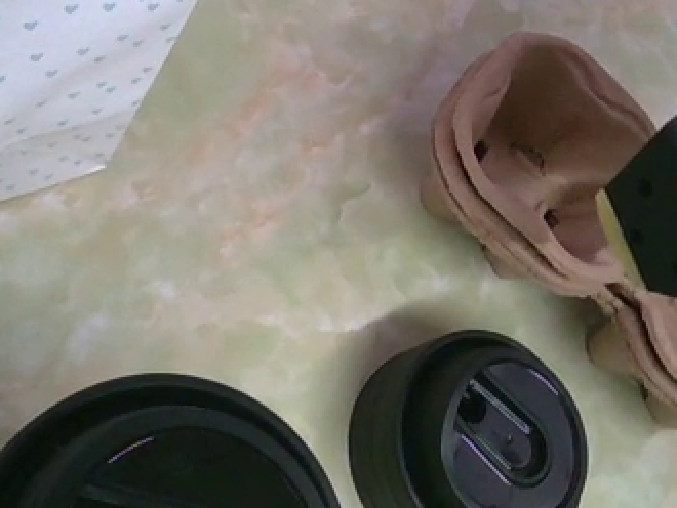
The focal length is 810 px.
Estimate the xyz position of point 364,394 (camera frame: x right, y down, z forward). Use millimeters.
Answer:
(10, 57, 326)

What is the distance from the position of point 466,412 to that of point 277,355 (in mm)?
76

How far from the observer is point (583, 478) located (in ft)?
1.02

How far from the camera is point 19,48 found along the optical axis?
0.20m

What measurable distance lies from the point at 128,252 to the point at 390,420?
0.12 meters

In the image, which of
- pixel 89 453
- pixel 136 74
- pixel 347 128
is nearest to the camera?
pixel 89 453

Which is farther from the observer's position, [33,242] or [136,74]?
[33,242]

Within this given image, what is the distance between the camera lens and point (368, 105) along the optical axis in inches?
15.14

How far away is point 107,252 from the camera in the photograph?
301 mm

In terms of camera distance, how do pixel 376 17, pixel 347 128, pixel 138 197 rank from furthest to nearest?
1. pixel 376 17
2. pixel 347 128
3. pixel 138 197

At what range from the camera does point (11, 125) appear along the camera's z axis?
0.747 ft

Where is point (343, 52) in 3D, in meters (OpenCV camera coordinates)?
(0.002, -0.096, 0.389)

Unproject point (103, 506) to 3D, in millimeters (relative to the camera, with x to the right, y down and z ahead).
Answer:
(-46, 50, 154)

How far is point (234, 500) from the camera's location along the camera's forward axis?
0.17m

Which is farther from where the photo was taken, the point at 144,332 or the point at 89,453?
the point at 144,332

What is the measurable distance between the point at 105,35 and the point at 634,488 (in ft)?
1.02

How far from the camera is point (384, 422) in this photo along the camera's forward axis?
0.30m

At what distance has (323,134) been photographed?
1.202 feet

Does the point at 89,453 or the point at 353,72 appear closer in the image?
the point at 89,453

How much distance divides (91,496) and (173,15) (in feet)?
0.43

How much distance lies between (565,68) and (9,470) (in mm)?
299

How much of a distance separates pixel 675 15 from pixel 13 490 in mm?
501

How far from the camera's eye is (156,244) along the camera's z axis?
12.27 inches
